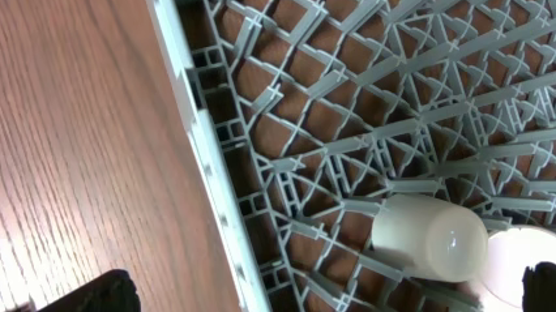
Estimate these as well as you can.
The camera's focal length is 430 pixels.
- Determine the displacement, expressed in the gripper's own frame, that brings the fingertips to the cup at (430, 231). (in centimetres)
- 8.2 centimetres right; 13.4 centimetres down; 19.1 centimetres forward.
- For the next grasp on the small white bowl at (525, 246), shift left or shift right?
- Right.
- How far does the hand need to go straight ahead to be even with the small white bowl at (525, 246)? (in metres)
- Approximately 0.218 metres.
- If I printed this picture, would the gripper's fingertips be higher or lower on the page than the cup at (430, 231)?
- Lower.
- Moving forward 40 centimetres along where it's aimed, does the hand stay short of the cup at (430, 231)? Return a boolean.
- False
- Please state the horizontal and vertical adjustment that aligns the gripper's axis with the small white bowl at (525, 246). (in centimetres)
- 17.5 centimetres right; 17.1 centimetres down.
